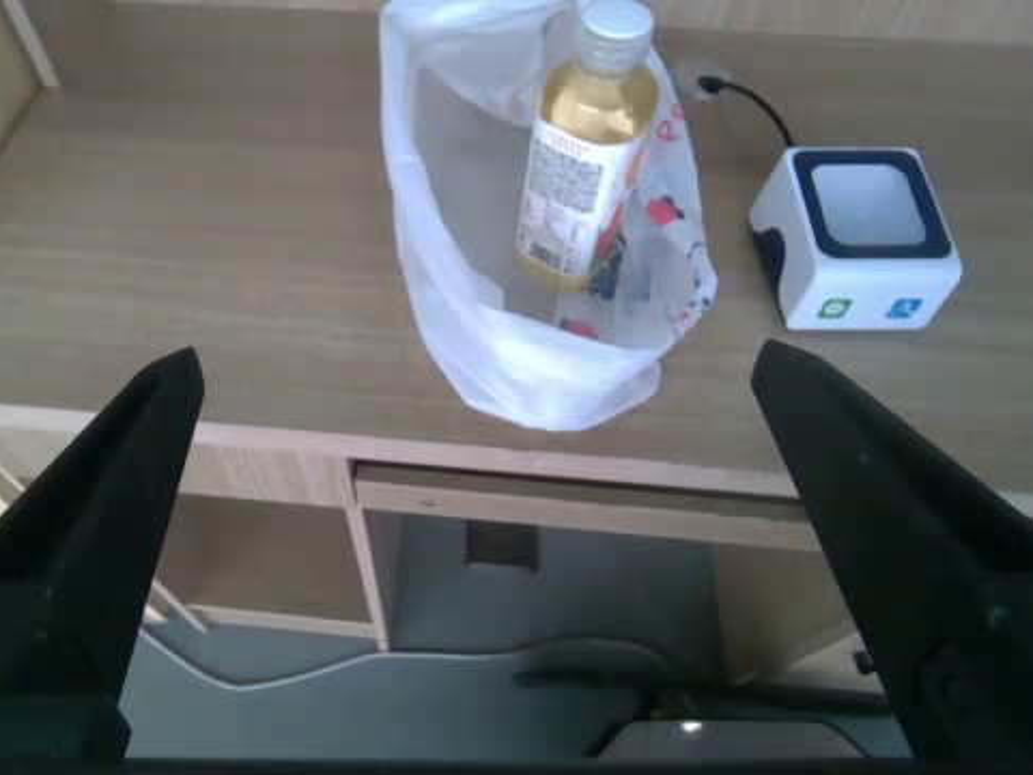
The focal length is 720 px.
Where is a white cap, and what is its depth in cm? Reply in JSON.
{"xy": [612, 33], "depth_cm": 36.5}
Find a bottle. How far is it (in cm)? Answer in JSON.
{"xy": [597, 106], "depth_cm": 39.0}
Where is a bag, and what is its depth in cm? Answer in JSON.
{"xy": [474, 52], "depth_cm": 54.2}
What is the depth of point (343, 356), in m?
0.470
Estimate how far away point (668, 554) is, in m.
1.152
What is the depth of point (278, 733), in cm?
100.8
